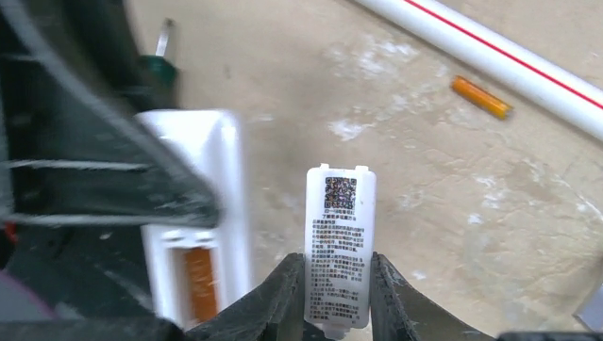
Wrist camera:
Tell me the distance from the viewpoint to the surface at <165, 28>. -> approximately 356 mm
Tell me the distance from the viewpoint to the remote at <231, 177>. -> approximately 178 mm
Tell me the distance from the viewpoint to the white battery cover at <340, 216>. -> approximately 137 mm
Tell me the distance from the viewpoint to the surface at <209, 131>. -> approximately 173 mm
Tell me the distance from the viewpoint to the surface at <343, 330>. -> approximately 140 mm
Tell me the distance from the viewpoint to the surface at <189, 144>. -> approximately 174 mm
